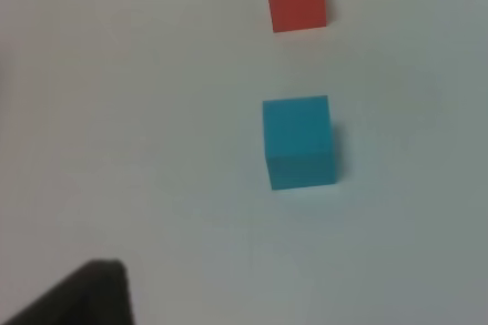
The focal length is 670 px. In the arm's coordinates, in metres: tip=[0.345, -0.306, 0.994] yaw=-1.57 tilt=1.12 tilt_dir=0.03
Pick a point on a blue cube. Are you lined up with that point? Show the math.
Blue cube: pixel (300, 140)
Where the gripper would land, going straight down: below the picture
Error right in the picture ≈ -0.032 m
Error up in the picture ≈ 0.196 m
Picture right, in the arm's axes = (cos(yaw), sin(yaw)) = (cos(-1.57), sin(-1.57)) = (0.001, -1.000)
Picture up, in the arm's axes = (-sin(yaw), cos(yaw)) = (1.000, 0.001)
Move = error right × picture right + error up × picture up = -0.032 × (0.001, -1.000) + 0.196 × (1.000, 0.001) = (0.196, 0.032) m
Goal = tip + move = (0.345, -0.306) + (0.196, 0.032) = (0.541, -0.274) m
Length of the move = √(0.196² + 0.032²) = 0.199 m
Lined up (within 0.02 m)? 0.199 ≥ 0.02, so no
